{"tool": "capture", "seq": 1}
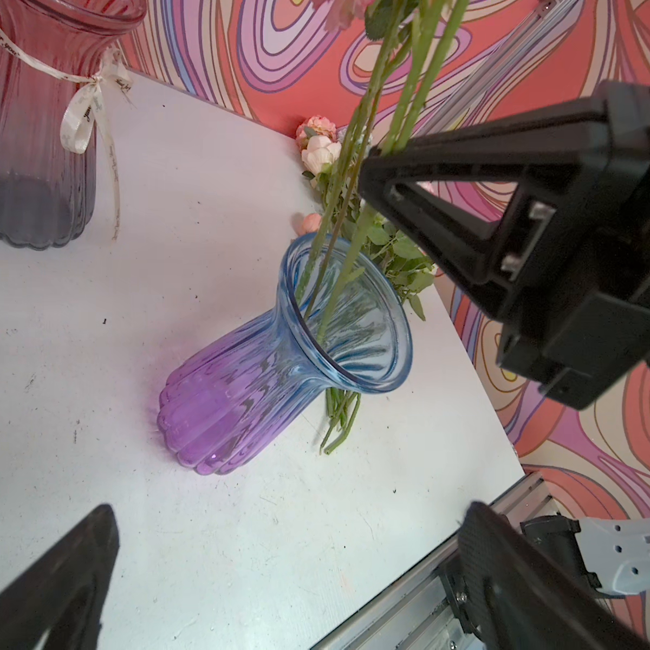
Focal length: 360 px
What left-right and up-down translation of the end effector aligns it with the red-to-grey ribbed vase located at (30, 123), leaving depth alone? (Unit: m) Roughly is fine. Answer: Move 0.18 metres left and 0.09 metres up.
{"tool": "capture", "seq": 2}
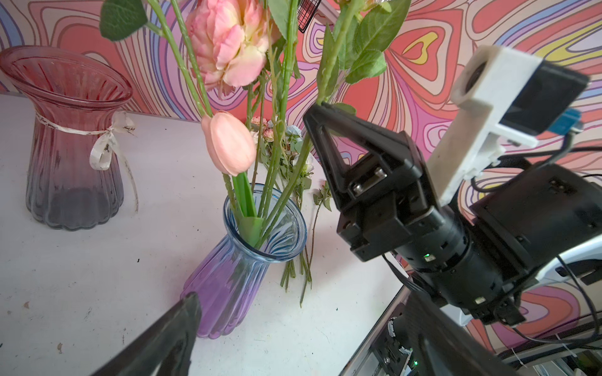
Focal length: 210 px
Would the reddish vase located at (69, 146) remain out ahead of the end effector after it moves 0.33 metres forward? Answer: Nope
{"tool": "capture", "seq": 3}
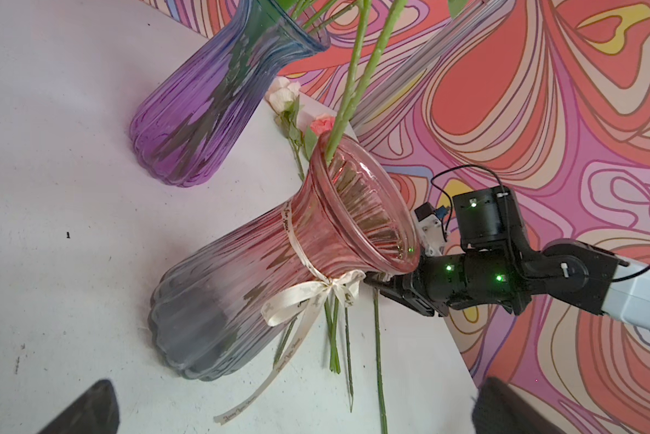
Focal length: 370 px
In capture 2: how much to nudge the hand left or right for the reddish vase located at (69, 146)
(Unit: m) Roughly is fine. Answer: My estimate is 0.27 metres left.
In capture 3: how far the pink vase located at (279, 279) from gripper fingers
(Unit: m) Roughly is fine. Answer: 0.15 metres from the fingertips.
